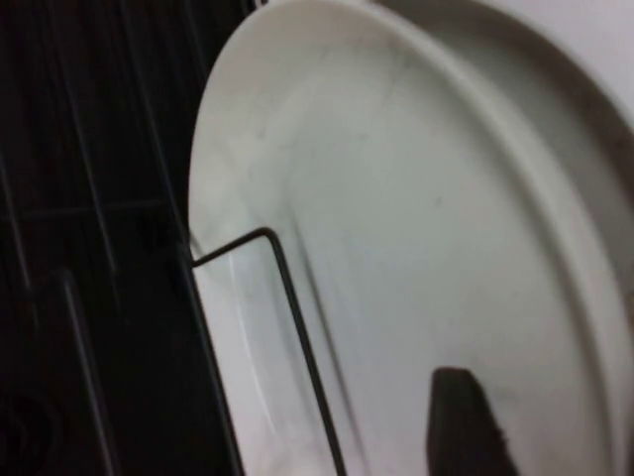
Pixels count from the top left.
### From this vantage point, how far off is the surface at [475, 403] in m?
0.099

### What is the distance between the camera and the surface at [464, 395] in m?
0.101

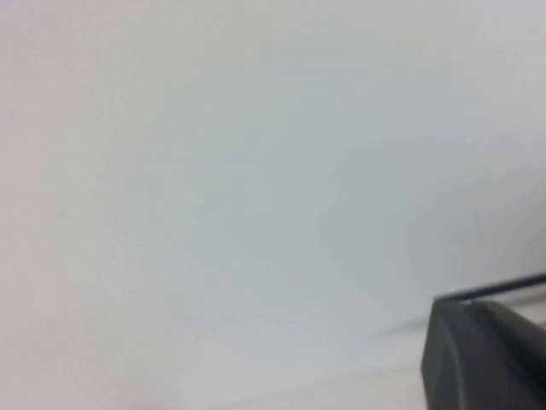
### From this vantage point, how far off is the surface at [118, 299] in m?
0.566

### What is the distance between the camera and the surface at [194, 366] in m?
0.603

